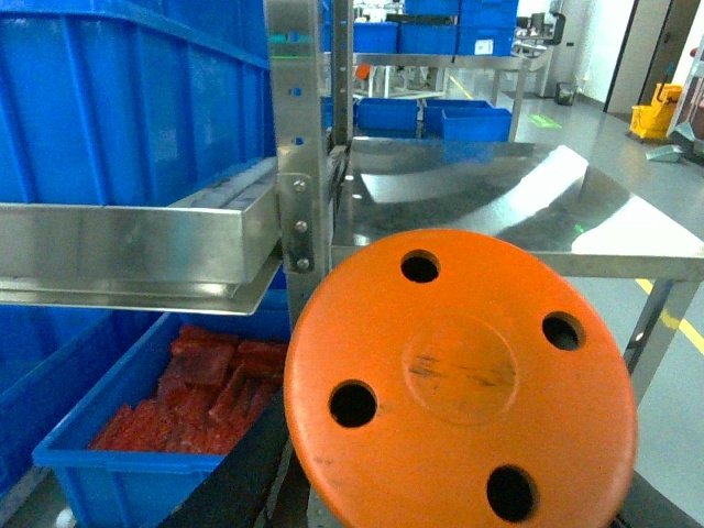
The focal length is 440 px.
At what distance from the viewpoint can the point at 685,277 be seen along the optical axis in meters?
0.626

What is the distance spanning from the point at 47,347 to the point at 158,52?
97.2 cm

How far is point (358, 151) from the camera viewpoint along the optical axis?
3.451ft

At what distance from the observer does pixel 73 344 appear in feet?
2.969

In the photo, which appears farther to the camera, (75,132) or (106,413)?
(106,413)

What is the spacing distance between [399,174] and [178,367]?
24.80 inches

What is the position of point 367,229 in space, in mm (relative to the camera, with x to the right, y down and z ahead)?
(12, -70, 679)

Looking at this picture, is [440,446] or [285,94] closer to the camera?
[440,446]

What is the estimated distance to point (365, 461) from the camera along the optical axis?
6.9cm

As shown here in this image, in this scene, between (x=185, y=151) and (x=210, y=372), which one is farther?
(x=210, y=372)

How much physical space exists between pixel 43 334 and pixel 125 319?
19.1 centimetres

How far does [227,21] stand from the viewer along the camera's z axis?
0.761 m

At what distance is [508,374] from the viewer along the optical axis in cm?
7.7

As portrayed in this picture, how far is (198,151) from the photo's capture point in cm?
50.1

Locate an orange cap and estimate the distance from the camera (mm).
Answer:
(461, 381), 77 mm

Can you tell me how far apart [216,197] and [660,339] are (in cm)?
69.2

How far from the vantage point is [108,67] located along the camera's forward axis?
0.344 m

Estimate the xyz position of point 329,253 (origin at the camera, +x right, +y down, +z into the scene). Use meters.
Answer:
(-0.042, -0.029, 0.605)
